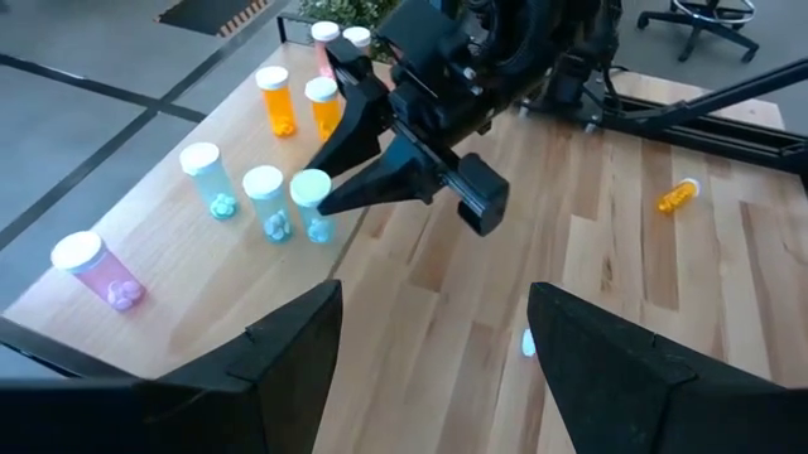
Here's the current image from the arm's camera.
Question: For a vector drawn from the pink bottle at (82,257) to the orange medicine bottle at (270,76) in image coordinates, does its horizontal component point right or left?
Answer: right

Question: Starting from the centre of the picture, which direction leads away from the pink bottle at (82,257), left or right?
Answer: right

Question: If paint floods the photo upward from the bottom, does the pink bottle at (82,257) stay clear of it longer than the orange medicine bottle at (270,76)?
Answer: no

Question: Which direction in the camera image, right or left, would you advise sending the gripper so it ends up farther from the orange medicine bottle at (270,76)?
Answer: right

